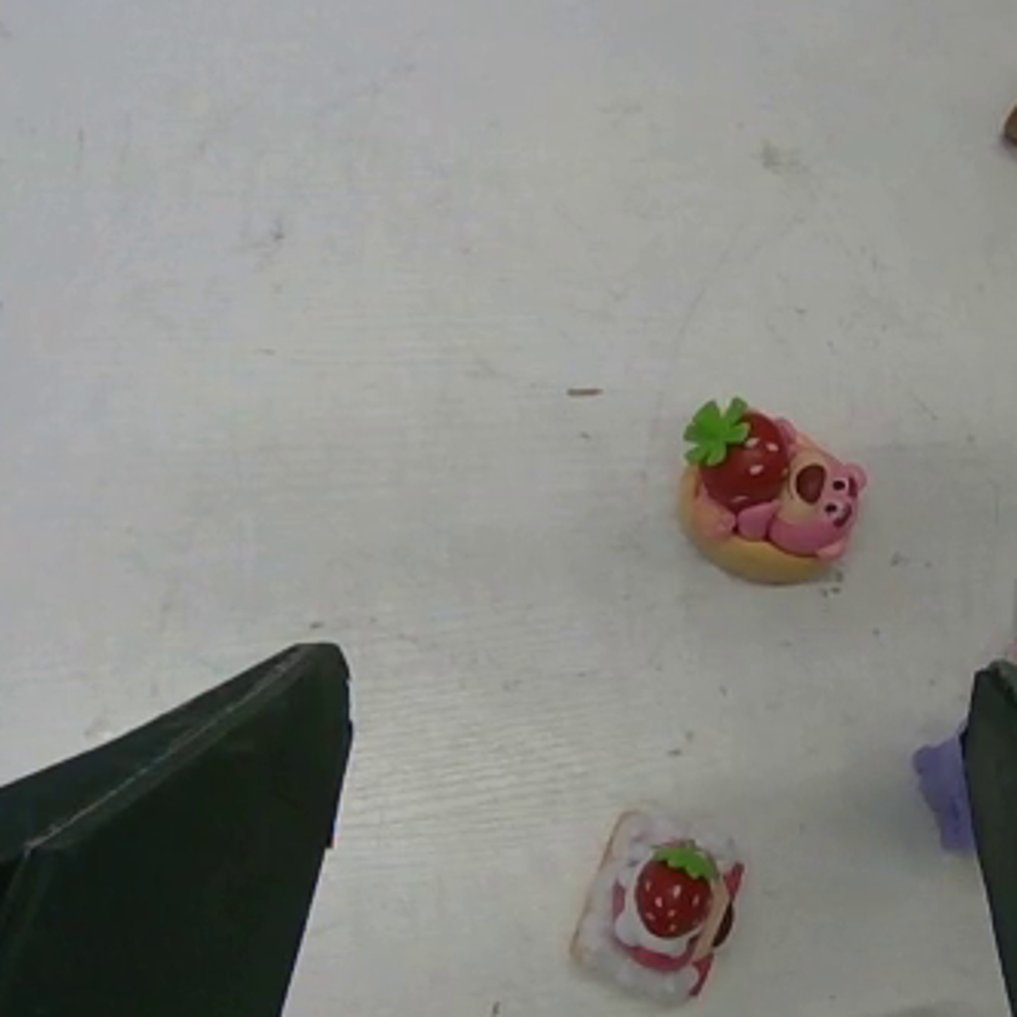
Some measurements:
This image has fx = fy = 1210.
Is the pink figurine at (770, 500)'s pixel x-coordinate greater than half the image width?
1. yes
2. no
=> 1.
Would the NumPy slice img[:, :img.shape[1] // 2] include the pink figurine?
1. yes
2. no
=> 2.
